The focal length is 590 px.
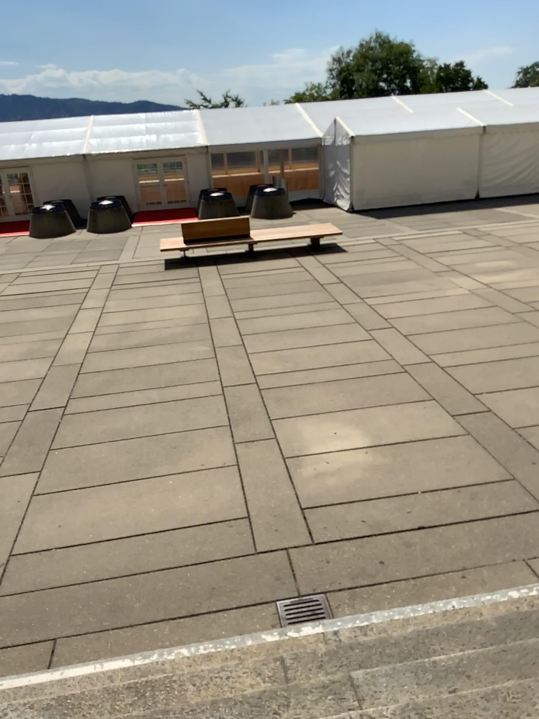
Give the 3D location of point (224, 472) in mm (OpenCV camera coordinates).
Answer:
(-367, 1007, 4965)

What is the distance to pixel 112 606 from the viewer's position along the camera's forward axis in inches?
142

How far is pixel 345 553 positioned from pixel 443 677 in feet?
4.85

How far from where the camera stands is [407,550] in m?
3.90

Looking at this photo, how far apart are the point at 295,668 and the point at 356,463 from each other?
7.58ft

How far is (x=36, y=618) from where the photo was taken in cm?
354

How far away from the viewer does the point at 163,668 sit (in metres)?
2.91

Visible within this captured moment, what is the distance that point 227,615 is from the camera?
352 cm

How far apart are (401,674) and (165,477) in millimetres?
2807

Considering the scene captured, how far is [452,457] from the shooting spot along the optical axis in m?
4.80

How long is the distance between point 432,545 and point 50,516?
2.81 metres

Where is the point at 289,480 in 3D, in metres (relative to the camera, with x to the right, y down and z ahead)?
(0.17, 1.03, 4.76)

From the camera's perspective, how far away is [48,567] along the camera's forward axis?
3953 millimetres

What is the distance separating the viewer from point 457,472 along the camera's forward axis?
4617 millimetres

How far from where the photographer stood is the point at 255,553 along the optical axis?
3.96 m

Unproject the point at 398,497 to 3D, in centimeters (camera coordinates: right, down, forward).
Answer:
(98, 109, 444)
